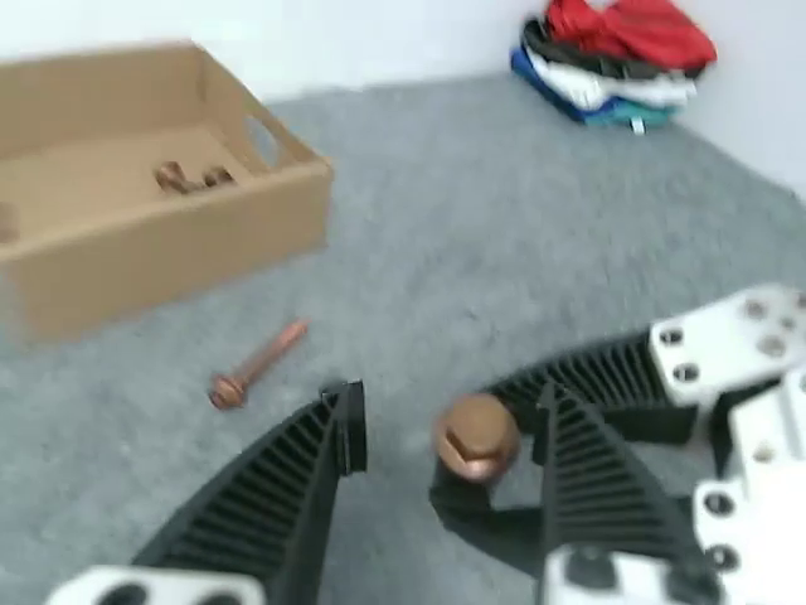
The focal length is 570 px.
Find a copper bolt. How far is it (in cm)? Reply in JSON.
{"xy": [476, 435], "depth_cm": 13.8}
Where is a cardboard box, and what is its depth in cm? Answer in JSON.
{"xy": [102, 246], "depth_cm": 29.1}
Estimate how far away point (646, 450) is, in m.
0.34
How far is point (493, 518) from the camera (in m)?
0.14
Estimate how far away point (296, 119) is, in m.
0.53
